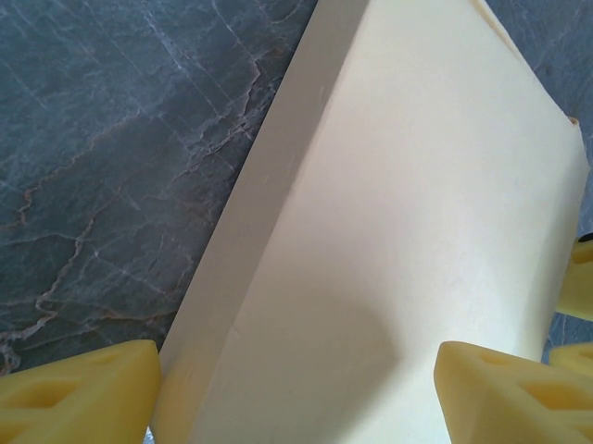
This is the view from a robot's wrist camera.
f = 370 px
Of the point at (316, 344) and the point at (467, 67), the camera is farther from the point at (467, 67).
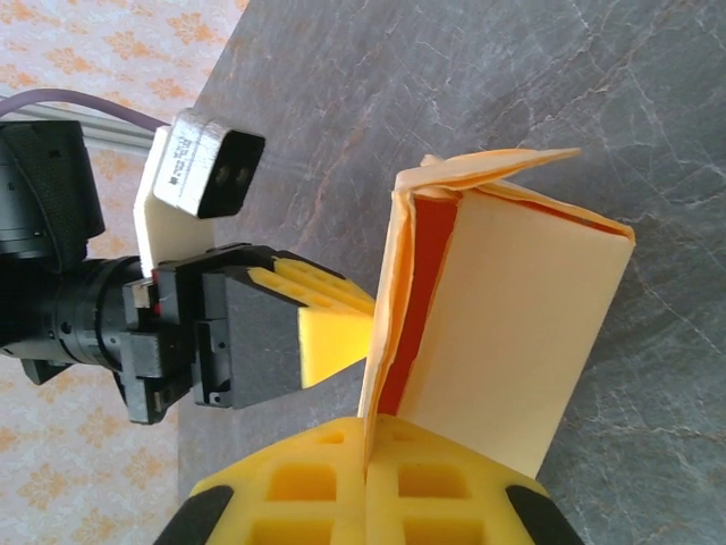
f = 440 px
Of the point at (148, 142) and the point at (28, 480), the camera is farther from the point at (148, 142).
